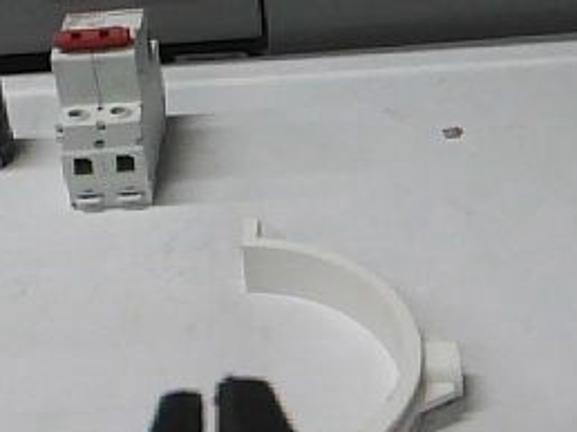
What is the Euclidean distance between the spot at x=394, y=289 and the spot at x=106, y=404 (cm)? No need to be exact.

The distance is about 11 centimetres.

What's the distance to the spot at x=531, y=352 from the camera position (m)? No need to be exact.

0.38 metres.

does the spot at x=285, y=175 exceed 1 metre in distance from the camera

no

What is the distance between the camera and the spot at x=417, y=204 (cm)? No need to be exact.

I'd estimate 45 centimetres.

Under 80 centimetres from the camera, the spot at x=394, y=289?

yes

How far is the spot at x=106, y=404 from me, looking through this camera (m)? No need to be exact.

The spot at x=106, y=404 sits about 0.37 metres away.

